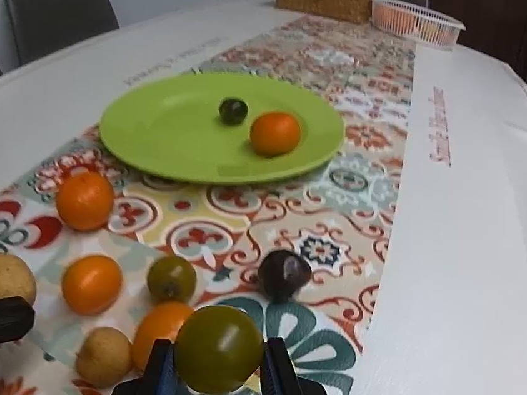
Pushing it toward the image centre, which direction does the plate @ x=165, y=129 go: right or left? right
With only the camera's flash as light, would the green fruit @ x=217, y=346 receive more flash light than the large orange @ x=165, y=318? yes
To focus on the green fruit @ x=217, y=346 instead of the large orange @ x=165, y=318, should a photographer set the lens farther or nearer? nearer
